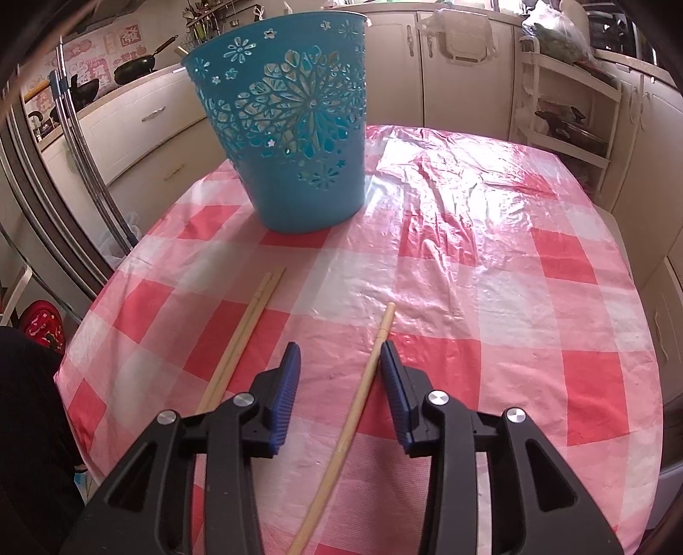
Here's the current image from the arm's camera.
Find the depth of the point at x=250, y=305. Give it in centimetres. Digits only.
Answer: 16.1
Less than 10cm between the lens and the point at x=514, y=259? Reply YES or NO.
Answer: NO.
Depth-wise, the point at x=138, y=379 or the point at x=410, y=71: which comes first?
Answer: point at x=138, y=379
